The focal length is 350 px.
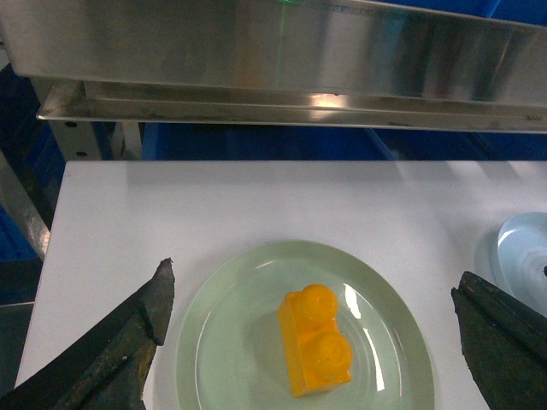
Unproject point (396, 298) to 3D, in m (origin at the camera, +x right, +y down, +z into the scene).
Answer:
(0.092, 0.068, 0.276)

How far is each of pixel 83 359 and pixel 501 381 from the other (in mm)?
94

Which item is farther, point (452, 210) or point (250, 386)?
point (452, 210)

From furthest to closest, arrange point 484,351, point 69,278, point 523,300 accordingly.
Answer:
point 523,300, point 69,278, point 484,351

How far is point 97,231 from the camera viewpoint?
0.29m

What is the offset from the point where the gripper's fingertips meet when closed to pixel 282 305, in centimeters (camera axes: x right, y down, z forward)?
(-0.8, 4.4, 15.1)

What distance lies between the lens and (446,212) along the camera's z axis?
0.38 meters

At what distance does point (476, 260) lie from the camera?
0.34 m

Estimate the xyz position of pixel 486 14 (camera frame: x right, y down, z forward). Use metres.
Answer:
(0.157, -0.153, 0.261)

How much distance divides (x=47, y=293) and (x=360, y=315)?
23.8 cm

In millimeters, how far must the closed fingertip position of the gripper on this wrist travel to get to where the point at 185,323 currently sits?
162

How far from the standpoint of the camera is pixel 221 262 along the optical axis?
0.942ft

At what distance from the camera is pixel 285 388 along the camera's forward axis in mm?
236

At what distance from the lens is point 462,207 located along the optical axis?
389 millimetres

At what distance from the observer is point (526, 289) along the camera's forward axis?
0.33m

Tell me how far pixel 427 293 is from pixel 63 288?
0.30 meters

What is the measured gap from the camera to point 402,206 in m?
0.37

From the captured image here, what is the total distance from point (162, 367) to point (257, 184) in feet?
0.61

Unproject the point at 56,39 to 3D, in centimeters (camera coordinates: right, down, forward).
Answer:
(-13.8, -10.7, 21.0)

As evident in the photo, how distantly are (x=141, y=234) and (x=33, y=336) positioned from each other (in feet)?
0.33

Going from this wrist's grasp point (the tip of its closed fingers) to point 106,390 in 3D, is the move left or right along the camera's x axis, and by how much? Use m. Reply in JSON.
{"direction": "left", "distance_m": 0.045}

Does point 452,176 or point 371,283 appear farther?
point 452,176

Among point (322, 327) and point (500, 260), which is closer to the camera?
point (322, 327)

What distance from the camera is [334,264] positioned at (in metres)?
0.29

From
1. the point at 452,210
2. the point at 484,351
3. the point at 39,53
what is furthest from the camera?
the point at 452,210

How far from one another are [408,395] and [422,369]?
0.02 m

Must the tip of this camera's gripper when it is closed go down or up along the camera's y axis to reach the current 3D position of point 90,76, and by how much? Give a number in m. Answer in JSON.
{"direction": "up", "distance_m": 0.115}
